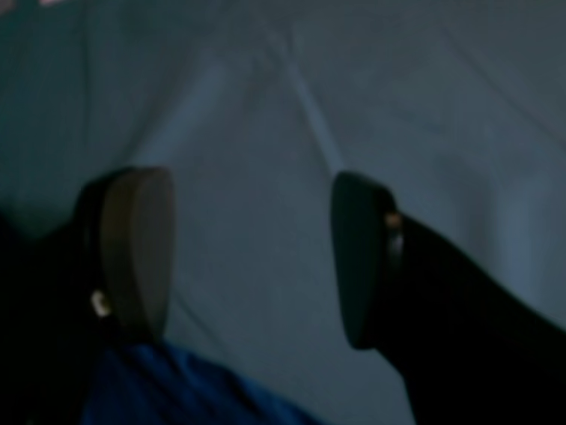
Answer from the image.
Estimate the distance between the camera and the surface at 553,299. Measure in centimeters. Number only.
23.6
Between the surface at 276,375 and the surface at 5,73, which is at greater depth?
surface at 5,73
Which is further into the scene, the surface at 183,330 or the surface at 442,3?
surface at 442,3
